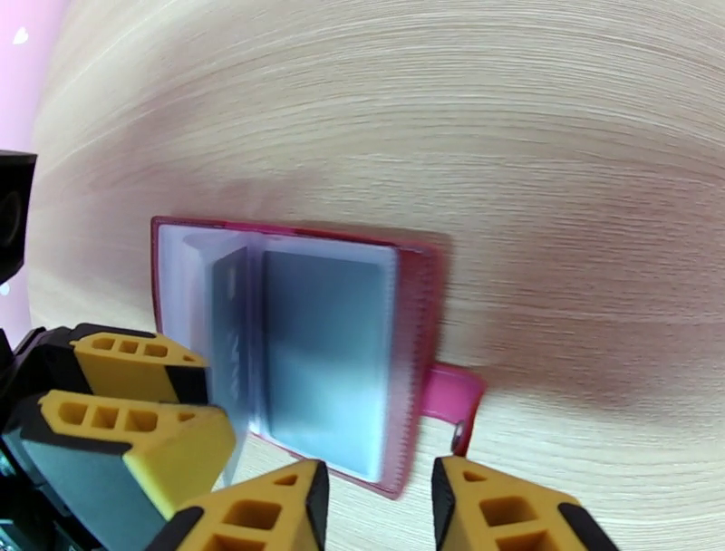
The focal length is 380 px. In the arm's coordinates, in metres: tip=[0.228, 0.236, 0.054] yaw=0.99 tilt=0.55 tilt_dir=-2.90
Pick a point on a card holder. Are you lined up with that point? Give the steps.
Card holder: at (313, 323)
Going straight down, the gripper lands at: (437, 405)
Error right in the image: about -0.049 m
Error up in the image: about 0.028 m
Image right, in the arm's axes = (cos(yaw), sin(yaw)) = (cos(0.99), sin(0.99)) = (0.549, 0.836)
Image up, in the arm's axes = (-sin(yaw), cos(yaw)) = (-0.836, 0.549)
Move = error right * image right + error up * image up = -0.049 * (0.549, 0.836) + 0.028 * (-0.836, 0.549) = (-0.050, -0.026) m
Target = tip + move = (0.228, 0.236) + (-0.050, -0.026) = (0.178, 0.210) m
Distance to move = sqrt((-0.050)^2 + (-0.026)^2) = 0.056 m
Lined up (within 0.02 m)? 0.056 >= 0.02, so no
